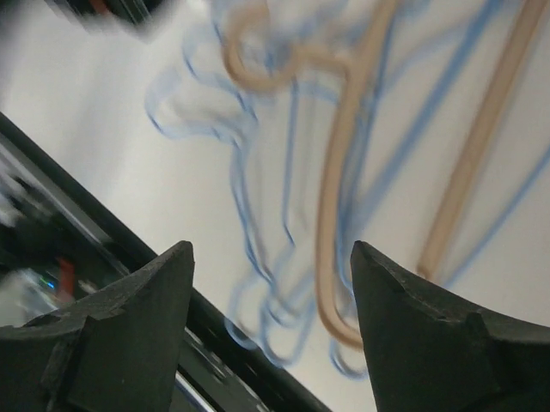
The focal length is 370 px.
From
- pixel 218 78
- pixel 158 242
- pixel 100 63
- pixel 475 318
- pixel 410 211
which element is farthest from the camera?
pixel 100 63

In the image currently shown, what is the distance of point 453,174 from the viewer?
0.915 ft

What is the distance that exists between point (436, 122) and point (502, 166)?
57 millimetres

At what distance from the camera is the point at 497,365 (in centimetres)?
5.2

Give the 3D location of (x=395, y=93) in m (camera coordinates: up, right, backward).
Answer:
(0.090, 0.097, -0.297)

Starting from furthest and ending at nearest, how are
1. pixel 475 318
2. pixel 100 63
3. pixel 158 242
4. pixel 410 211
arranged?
1. pixel 100 63
2. pixel 158 242
3. pixel 410 211
4. pixel 475 318

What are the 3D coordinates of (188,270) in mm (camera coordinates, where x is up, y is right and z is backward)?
(-24, -31, -135)

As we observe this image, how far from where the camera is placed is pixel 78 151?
469 mm

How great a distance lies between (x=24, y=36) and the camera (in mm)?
516

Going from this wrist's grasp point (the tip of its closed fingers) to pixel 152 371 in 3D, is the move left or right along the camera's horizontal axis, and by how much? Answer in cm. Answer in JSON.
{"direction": "left", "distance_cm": 3.2}

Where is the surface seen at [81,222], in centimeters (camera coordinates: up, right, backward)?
(-2.1, -24.2, -46.3)

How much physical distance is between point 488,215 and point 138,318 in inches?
10.35

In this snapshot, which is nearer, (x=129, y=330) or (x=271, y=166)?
(x=129, y=330)

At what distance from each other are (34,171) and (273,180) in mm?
364

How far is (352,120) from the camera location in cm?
31.3

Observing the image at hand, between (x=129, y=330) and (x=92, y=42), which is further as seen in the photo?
(x=92, y=42)

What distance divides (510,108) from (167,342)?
0.28 meters

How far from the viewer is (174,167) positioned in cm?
39.9

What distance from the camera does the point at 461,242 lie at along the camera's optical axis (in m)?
0.28

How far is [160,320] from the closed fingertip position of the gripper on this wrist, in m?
0.06

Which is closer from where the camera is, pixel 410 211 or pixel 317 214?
pixel 410 211

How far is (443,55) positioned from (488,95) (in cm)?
4.6

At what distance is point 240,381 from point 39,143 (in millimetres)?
410

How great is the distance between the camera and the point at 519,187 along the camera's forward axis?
10.23 inches

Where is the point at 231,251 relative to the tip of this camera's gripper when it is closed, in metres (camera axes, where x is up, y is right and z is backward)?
(-0.029, -0.042, -0.218)

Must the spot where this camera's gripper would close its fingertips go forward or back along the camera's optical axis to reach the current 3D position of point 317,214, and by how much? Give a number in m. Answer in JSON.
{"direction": "forward", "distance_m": 0.178}

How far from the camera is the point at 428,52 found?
28.6 centimetres
